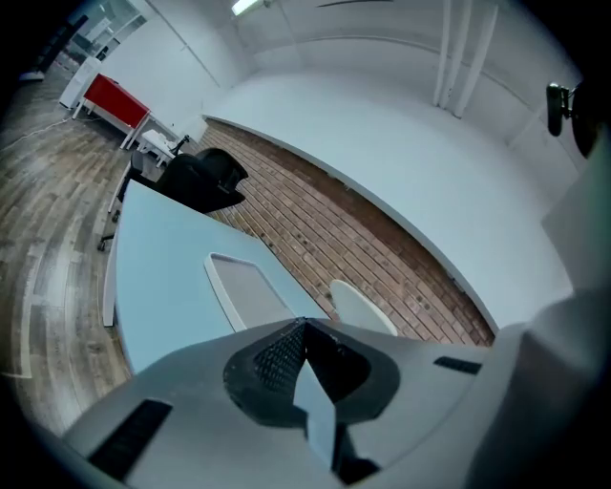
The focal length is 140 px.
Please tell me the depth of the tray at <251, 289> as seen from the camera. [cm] 39.7
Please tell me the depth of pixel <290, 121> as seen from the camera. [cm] 109.8
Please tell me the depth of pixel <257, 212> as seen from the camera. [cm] 110.9
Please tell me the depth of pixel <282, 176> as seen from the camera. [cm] 113.3
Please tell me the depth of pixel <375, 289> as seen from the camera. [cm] 76.8
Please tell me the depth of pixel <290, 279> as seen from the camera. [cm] 82.9
